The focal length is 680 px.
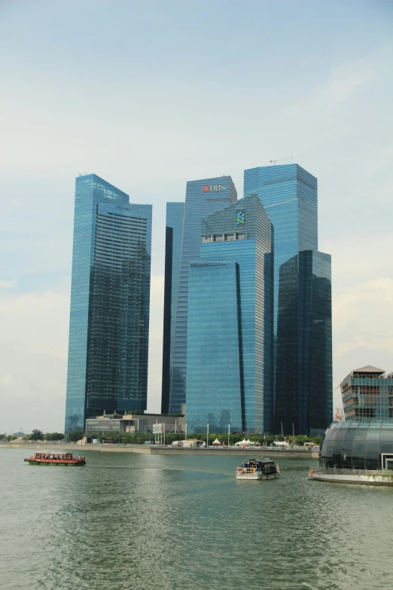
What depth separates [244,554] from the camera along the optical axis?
7025 cm

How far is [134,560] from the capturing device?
223ft

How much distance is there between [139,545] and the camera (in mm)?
74750

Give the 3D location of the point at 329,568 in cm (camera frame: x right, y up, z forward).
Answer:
(1276, -2624, 6519)

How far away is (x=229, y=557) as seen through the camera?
69250 millimetres

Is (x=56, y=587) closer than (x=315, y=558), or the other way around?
(x=56, y=587)

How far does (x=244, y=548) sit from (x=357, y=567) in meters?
13.2

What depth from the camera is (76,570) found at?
210 feet

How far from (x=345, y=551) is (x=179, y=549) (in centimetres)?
1785

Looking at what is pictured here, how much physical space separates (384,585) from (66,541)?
1433 inches

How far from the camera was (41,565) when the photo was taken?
2601 inches

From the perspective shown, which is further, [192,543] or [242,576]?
[192,543]

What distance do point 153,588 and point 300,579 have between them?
13.4 metres

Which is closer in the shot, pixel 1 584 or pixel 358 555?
pixel 1 584

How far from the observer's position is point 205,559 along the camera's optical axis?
6825cm

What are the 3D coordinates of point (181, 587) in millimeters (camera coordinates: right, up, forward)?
(-1269, -25247, 58688)

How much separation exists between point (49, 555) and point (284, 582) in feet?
83.1

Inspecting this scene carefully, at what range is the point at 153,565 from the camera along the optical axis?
6600cm

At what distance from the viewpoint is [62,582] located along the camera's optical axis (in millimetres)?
59938

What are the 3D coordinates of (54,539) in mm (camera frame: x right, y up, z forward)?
(-16433, -28332, 78625)

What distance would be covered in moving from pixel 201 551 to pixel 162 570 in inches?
327
